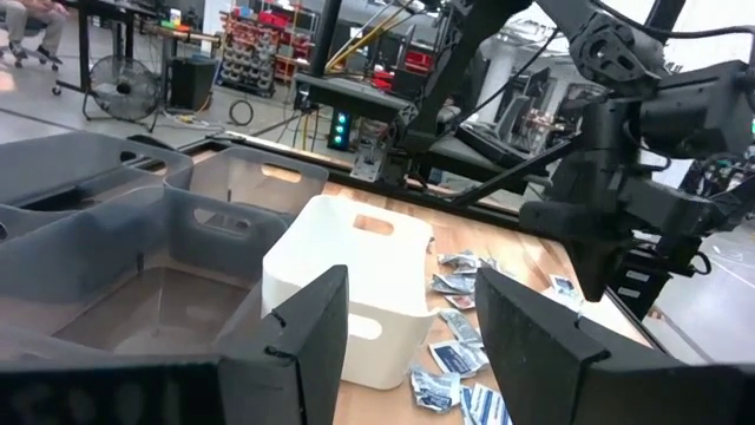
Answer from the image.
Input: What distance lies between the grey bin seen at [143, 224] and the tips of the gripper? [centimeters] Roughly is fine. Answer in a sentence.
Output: The straight-line distance between the gripper tips and the grey bin seen at [143, 224] is 36 centimeters.
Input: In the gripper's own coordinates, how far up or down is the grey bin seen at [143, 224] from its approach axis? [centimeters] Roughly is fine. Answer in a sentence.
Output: The up/down offset of the grey bin seen at [143, 224] from the tool axis, in the gripper's own frame, is 8 centimeters down.
